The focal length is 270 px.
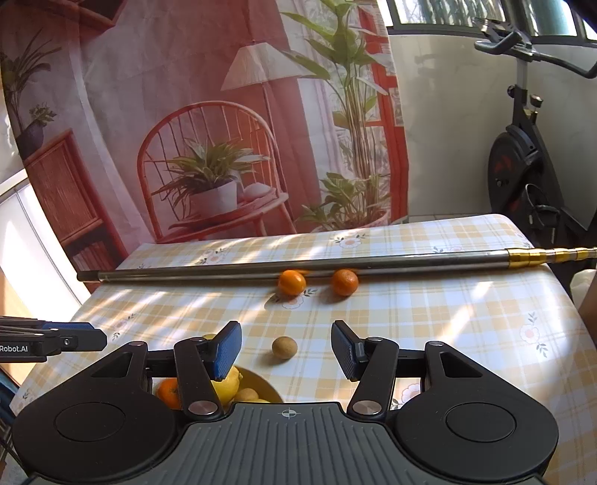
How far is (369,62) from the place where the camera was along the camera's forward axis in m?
0.715

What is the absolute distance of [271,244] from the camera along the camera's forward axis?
0.546m

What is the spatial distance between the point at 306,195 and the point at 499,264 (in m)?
0.656

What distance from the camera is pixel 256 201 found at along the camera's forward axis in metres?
0.826

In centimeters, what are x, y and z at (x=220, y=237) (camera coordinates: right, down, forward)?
(-19.9, -7.2, 83.5)

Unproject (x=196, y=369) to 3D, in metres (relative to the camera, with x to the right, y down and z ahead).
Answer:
(-0.026, 0.032, 0.075)

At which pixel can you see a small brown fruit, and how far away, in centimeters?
(284, 347), 30.4 centimeters

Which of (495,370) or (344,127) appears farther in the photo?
(344,127)

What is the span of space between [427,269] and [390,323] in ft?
0.344

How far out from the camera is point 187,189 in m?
0.737

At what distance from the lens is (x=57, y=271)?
3.436 ft

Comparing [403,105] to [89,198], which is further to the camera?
[403,105]

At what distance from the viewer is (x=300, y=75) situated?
679 millimetres

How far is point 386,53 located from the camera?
0.709 m

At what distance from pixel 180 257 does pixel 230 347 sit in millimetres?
534

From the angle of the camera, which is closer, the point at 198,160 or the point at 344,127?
the point at 198,160

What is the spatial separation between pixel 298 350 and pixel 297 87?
716mm

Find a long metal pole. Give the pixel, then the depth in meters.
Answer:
(373, 263), 0.380 meters

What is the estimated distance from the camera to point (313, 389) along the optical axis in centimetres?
27.1
